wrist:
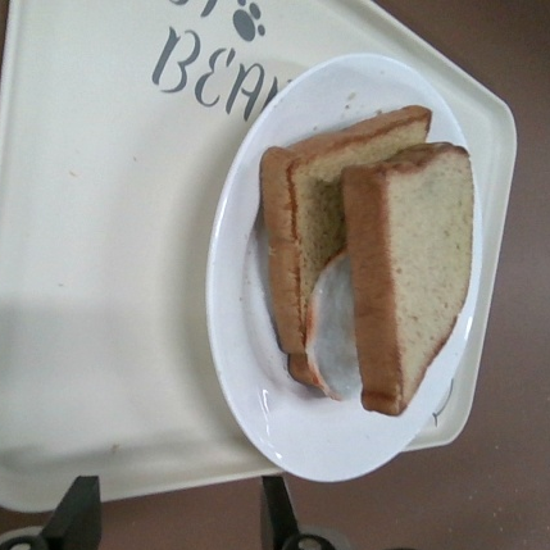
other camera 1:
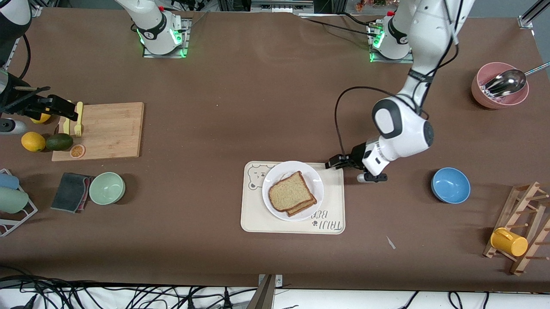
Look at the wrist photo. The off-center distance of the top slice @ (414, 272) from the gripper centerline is 106 millimeters right.
